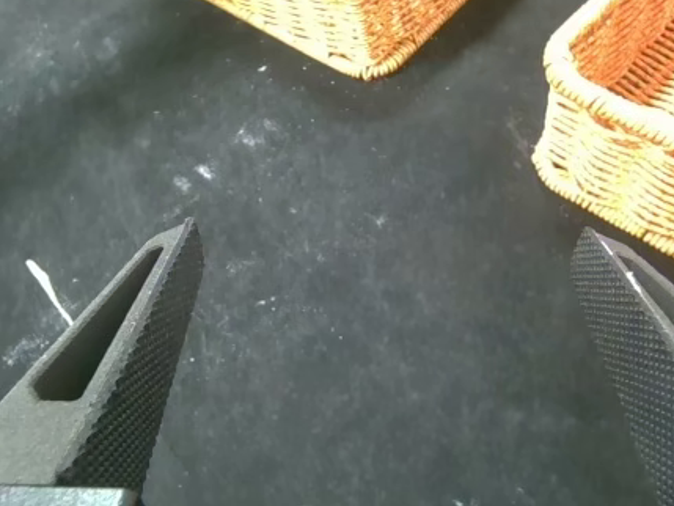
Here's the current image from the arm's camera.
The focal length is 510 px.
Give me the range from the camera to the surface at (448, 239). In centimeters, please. ~25.1 cm.
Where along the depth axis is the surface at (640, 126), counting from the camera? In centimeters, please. ~18.2 cm.
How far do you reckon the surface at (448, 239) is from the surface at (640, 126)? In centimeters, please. ~9.6 cm.
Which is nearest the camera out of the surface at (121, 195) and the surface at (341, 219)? The surface at (341, 219).
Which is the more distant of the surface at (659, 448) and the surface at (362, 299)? The surface at (362, 299).
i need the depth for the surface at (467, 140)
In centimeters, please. ~27.7 cm.
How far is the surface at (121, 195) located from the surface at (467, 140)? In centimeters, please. ~21.4 cm.
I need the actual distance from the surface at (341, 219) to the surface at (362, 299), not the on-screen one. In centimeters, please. ~4.9 cm.
